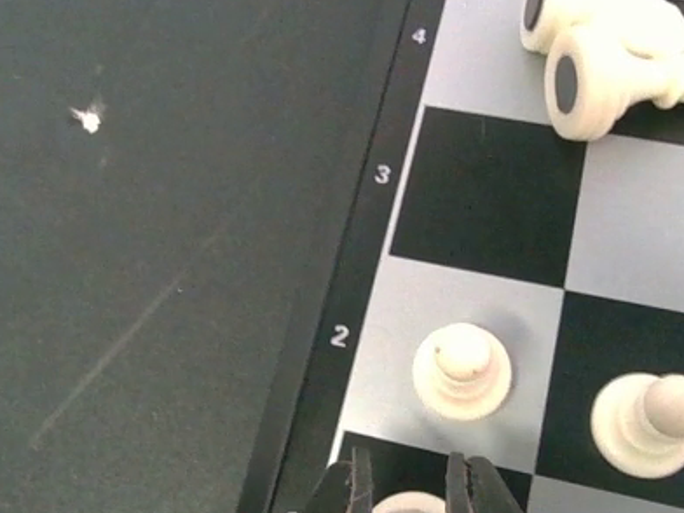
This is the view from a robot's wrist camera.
Does the point at <437, 25> sit beyond the 240 millimetres mark from the camera? Yes or no?
no

Which one is closer up, the point at <257, 239> or the point at <370, 358>? Reply in plain English.
The point at <370, 358> is in front.

What's the distance from my viewpoint to the point at <42, 388>? In mm, please. A rough figure will do. Reply in plain English.
142 millimetres or so.

